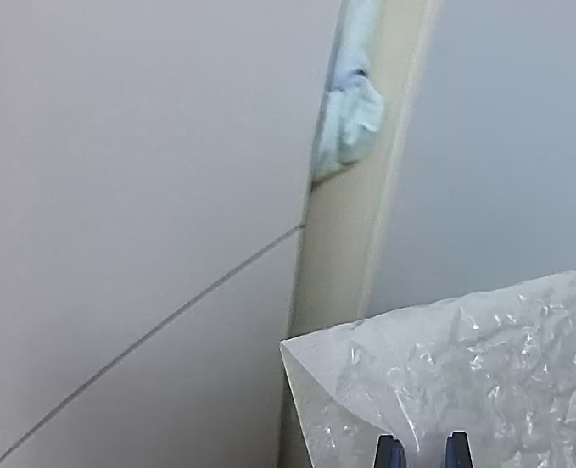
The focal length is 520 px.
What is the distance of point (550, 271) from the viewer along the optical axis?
16.28 inches

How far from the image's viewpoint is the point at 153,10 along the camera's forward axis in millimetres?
215

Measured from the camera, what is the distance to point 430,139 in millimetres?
434

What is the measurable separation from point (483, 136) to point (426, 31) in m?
0.10

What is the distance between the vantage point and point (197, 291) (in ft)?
1.06

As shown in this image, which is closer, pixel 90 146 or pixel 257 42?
pixel 90 146

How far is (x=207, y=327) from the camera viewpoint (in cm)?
34.7

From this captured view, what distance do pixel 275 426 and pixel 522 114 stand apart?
0.39 m

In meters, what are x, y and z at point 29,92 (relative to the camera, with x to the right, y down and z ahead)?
(-0.100, -0.055, 0.175)

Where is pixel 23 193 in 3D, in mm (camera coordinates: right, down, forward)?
(-106, -19, 188)

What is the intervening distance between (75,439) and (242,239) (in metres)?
0.17

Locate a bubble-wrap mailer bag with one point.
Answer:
(511, 413)

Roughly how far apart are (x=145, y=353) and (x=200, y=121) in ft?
0.43

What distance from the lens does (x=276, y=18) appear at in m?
0.30

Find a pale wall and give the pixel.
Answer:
[2,151]

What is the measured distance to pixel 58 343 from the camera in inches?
8.84

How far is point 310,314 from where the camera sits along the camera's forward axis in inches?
20.03

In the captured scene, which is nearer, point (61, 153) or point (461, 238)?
point (61, 153)

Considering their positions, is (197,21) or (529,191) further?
(529,191)
